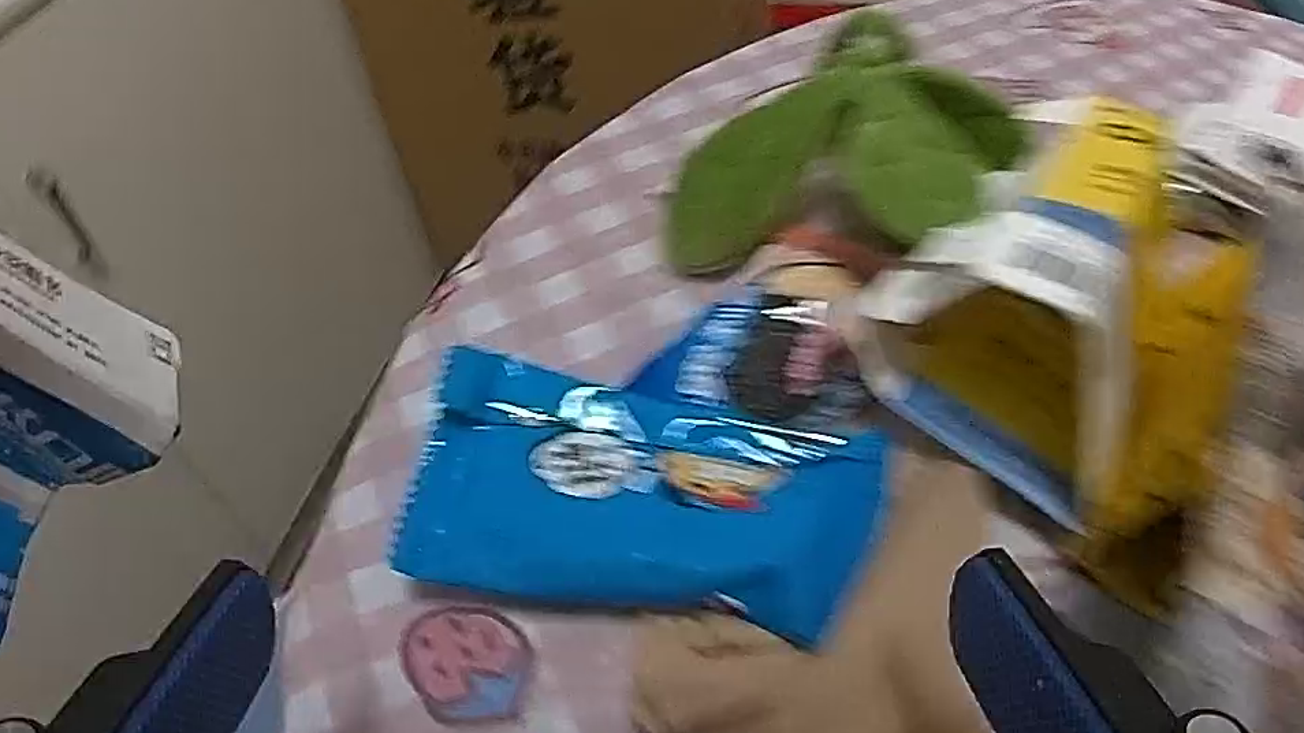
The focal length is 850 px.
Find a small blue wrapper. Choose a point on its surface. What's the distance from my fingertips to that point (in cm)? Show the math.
Where the fingertips would meet: pixel (620, 556), depth ≈ 12.9 cm
Small blue wrapper: pixel (551, 491), depth ≈ 16.9 cm
Ahead = object depth − fingertip depth = 16.9 − 12.9 = 4.0 cm
Right of the fingertips ≈ -1.4 cm
Down from the fingertips ≈ -0.3 cm
Total distance = √(ahead² + right² + down²) = √(4.0² + (-1.4)² + (-0.3)²) = 4.2 cm
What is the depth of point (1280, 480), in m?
0.097
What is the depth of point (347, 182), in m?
1.027
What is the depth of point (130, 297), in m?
0.718
